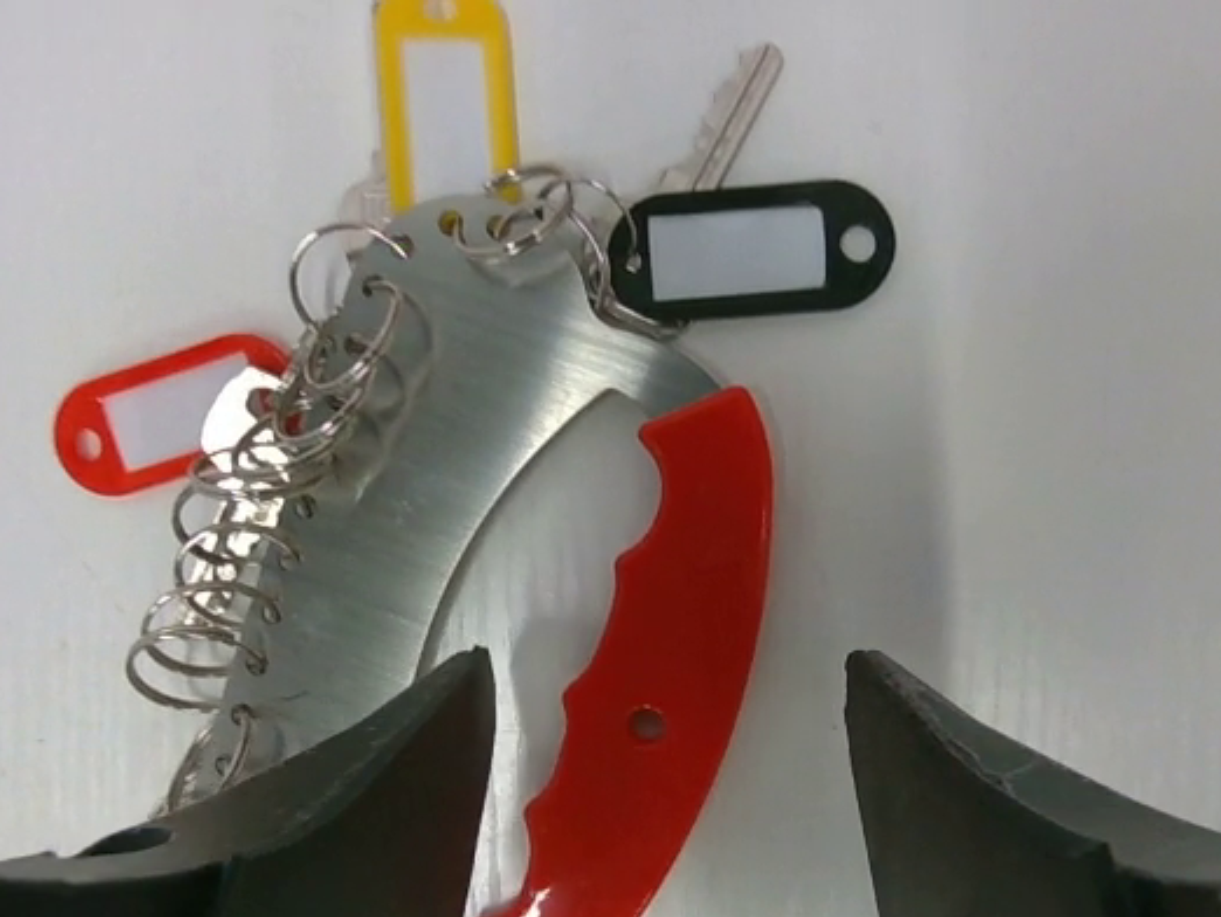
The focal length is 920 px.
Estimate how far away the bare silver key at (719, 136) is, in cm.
15.3
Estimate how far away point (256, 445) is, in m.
0.166
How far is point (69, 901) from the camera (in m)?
0.047
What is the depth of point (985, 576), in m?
0.153
